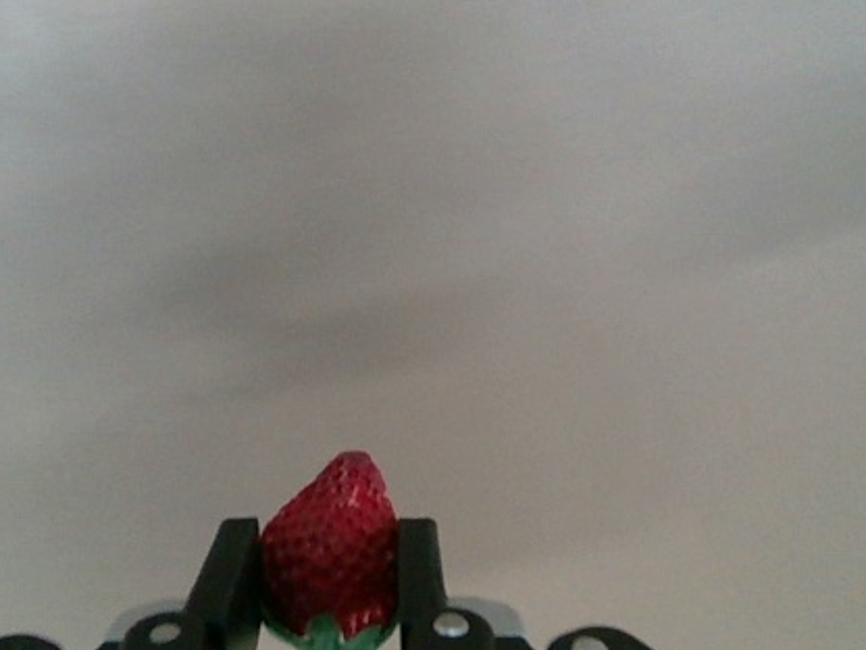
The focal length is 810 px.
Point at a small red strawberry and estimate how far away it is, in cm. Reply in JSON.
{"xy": [327, 546], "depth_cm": 14.6}
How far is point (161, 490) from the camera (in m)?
0.35
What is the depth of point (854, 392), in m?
0.30
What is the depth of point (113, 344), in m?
0.33
